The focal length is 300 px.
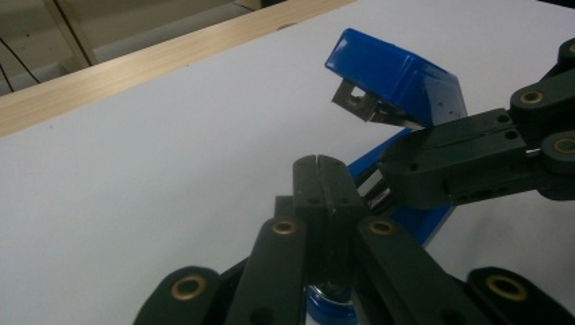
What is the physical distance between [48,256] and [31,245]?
0.012 metres

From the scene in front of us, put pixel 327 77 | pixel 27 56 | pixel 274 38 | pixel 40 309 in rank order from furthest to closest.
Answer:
pixel 27 56
pixel 274 38
pixel 327 77
pixel 40 309

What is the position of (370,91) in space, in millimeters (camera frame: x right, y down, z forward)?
(24, -21, 84)

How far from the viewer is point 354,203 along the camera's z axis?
62 mm

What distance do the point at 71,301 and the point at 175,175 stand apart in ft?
0.249

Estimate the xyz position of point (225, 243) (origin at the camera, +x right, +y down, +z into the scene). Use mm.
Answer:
(-31, 40, 145)

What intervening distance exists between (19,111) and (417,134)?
0.309m

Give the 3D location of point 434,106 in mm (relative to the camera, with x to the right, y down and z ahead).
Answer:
(46, -18, 93)

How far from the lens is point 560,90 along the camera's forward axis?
85 mm

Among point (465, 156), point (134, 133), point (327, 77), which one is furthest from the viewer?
point (327, 77)

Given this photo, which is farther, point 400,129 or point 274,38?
point 274,38

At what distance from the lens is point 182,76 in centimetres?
24.4

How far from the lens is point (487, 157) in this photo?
0.268 feet

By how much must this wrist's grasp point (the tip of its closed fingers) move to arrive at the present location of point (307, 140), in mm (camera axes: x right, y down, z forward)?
(3, -22, 81)

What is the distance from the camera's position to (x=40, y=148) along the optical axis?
0.187 m

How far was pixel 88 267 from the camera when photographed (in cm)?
13.6

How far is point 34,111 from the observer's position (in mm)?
247

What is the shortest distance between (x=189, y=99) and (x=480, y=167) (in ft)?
0.644

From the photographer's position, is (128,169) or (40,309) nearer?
(40,309)

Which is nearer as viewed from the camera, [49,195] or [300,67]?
[49,195]

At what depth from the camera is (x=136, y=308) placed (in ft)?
0.408

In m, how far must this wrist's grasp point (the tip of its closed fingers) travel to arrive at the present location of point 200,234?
0.070

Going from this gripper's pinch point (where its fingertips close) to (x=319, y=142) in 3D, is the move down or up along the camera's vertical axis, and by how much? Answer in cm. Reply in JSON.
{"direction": "up", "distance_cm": 2.1}

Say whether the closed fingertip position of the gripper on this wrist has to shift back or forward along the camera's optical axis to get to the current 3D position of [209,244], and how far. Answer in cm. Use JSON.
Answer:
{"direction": "forward", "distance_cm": 3.1}

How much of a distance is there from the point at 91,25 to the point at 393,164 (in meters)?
1.373

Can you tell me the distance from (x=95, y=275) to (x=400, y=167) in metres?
0.140

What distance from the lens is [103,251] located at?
14.2 centimetres
